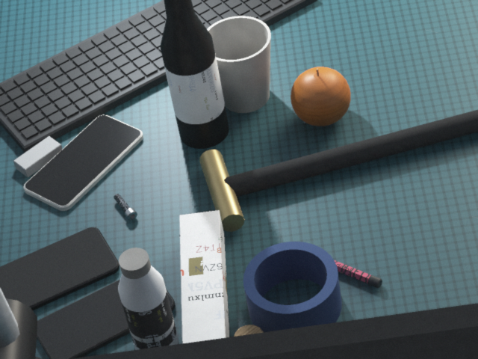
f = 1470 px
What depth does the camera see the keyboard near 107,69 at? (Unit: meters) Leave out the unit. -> 1.84
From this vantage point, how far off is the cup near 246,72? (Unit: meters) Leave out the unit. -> 1.72
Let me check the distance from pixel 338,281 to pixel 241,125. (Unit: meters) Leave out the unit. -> 0.31
